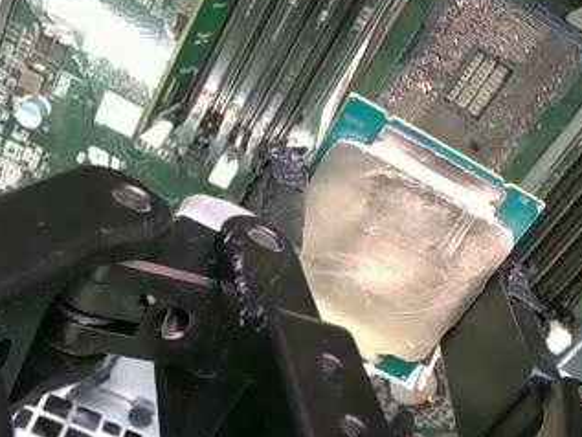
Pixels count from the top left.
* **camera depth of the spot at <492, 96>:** 0.23 meters
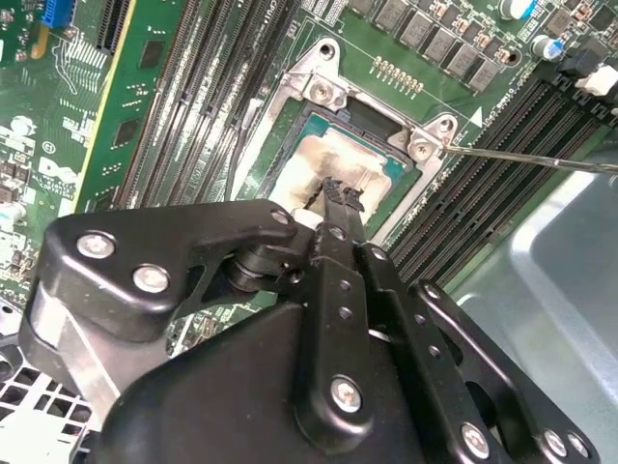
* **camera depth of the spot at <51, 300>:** 0.07 meters
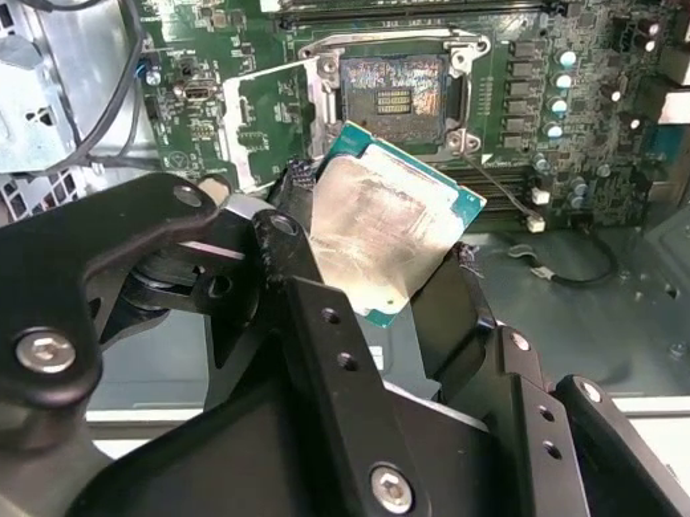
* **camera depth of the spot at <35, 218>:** 0.08 meters
